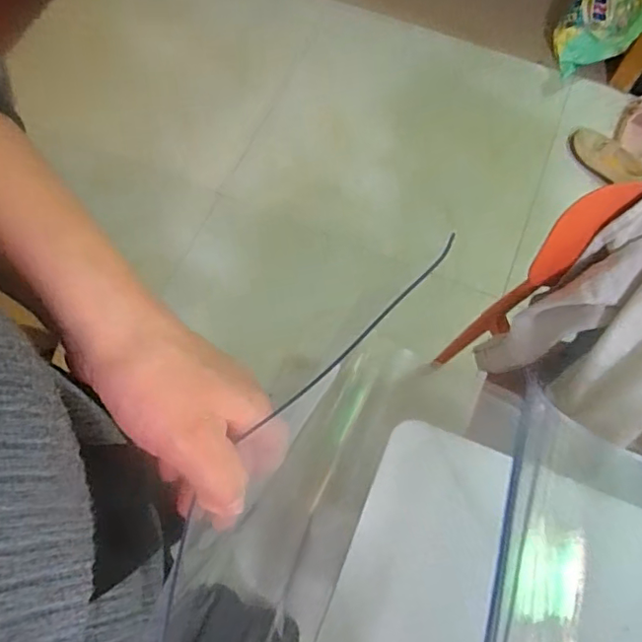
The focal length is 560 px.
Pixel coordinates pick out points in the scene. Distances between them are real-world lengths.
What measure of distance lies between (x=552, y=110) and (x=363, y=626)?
1.553 m

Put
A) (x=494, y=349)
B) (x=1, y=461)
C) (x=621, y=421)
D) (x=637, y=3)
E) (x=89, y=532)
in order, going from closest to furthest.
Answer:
(x=1, y=461) < (x=89, y=532) < (x=621, y=421) < (x=494, y=349) < (x=637, y=3)

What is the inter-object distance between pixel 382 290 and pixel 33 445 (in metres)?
1.192

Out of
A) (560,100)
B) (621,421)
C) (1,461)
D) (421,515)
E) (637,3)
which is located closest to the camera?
(1,461)

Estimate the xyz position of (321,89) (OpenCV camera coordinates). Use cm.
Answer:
(0.1, -70.9, 169.7)

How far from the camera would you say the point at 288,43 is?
5.804 ft

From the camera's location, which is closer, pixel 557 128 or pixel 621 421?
pixel 621 421

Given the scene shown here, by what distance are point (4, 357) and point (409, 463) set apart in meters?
0.440

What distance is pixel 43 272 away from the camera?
23.2cm

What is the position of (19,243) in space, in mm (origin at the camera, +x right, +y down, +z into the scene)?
(-123, -32, 232)

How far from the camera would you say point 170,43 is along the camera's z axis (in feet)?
5.848

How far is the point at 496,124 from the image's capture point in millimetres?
1572

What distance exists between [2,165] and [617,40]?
171.1cm

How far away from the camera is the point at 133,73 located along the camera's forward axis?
1769 mm

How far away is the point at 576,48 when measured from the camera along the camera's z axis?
1.611 m

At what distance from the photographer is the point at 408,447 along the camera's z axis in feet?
1.857

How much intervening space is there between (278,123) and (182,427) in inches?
61.52

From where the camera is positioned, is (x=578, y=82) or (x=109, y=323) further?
(x=578, y=82)

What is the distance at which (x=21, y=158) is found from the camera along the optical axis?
0.812 feet

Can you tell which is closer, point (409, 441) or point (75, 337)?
point (75, 337)

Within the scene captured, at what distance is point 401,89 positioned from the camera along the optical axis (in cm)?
162.9

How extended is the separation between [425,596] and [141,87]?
5.571 feet

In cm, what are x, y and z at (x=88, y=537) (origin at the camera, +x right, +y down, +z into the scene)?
(-8.7, 8.1, 21.6)
